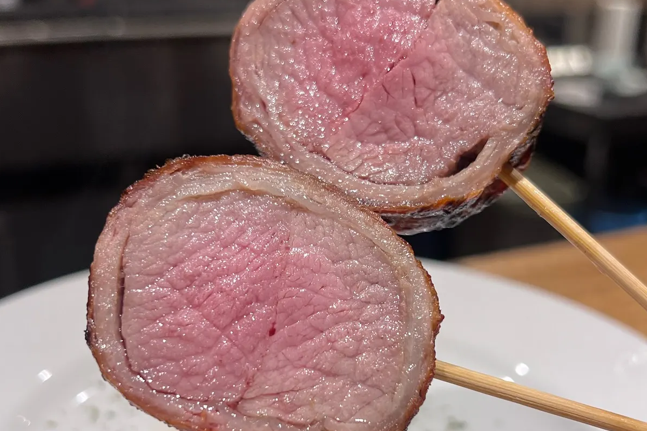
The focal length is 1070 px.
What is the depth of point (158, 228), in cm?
17.3
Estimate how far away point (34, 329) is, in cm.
25.0
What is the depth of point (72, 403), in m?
0.24
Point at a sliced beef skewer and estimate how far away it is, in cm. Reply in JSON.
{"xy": [261, 312], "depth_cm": 17.7}
